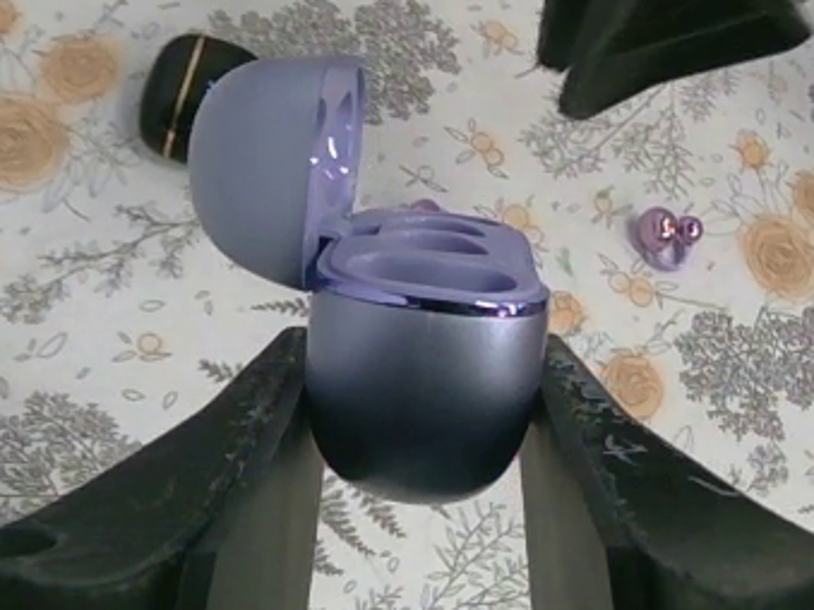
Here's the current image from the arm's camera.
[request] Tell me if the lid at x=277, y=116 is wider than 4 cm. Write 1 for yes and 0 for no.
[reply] 0
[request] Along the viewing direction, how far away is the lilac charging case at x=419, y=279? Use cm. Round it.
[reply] 11 cm.
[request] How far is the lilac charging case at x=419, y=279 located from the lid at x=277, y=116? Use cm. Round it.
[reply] 2 cm.
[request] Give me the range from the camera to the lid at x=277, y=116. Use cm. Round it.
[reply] 11 cm.
